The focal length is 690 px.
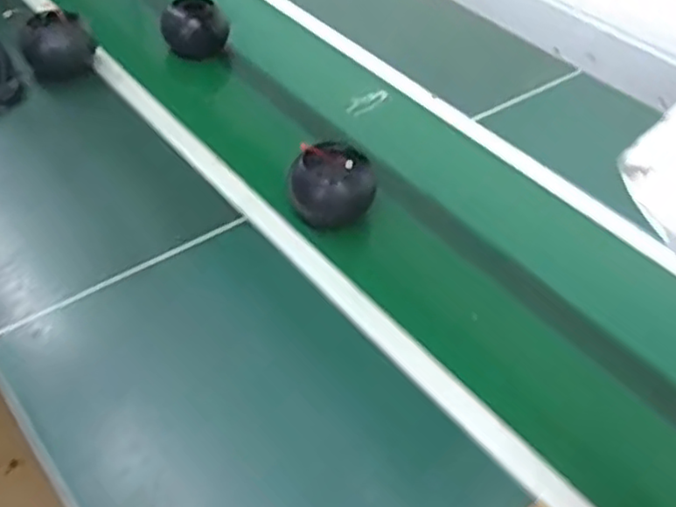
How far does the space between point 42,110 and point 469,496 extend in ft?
3.018

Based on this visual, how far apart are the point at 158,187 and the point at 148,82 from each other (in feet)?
1.325

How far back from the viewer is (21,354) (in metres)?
0.846

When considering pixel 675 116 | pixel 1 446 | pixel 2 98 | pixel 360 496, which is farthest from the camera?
pixel 1 446

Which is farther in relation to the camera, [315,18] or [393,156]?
[315,18]

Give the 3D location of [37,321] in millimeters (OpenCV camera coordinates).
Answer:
(-387, 87, 891)

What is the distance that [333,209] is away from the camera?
992 mm

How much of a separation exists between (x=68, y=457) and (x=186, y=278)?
11.87 inches

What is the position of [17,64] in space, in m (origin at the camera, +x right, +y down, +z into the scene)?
(-0.569, -0.336, 1.225)

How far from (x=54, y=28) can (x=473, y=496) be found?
3.524 feet

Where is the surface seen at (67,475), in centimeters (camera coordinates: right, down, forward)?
(-28.5, 23.4, 73.2)

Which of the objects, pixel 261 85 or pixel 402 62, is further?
pixel 402 62

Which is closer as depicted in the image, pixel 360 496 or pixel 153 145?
pixel 360 496

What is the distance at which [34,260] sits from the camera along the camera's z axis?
1.020m

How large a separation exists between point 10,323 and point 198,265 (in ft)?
0.832

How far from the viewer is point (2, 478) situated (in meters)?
1.479

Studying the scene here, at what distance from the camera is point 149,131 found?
1.082 metres

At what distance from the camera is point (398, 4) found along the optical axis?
5.103 ft

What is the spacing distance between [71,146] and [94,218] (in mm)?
140

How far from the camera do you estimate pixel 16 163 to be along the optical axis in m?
1.104

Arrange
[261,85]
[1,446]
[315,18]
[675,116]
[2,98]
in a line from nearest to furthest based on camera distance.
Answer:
[675,116]
[2,98]
[261,85]
[1,446]
[315,18]

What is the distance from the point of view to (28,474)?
1484 mm

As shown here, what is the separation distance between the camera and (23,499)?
4.761 feet
